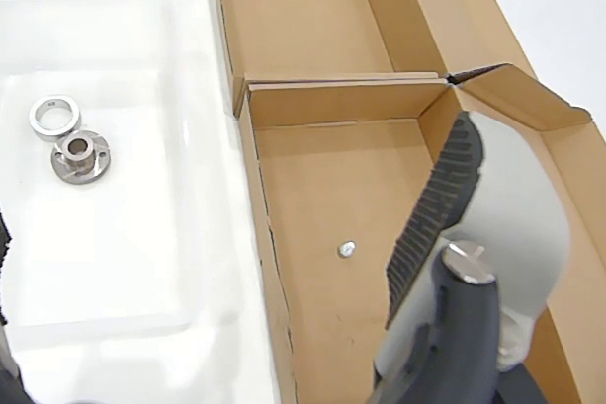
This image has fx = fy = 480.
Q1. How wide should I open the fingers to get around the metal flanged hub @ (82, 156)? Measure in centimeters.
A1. 5.2

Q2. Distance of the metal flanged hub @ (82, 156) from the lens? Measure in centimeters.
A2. 44.4

